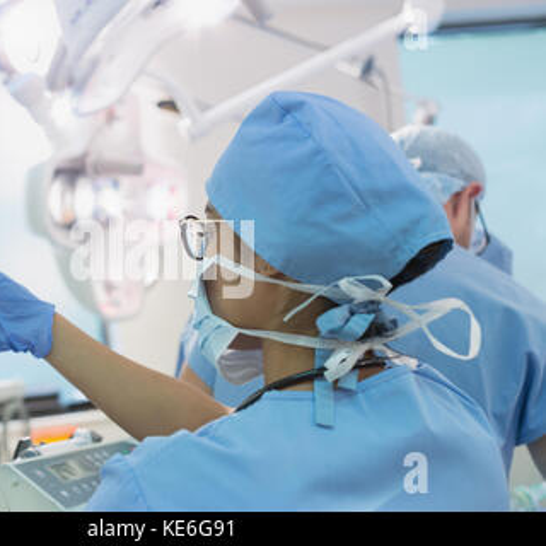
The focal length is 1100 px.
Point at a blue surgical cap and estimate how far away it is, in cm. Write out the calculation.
Location: (323, 191)
Edge pixels: (229, 145), (451, 239)
Apparent span = √((451 - 229)² + (239 - 145)²) = 241 px
Actual span ≈ 25.9 cm
Depth = focal length · actual span / apparent span = 1100 · 25.9 / 241 = 118.2 cm
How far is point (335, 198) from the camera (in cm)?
116.6
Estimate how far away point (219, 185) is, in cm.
123.9
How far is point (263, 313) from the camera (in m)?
1.24
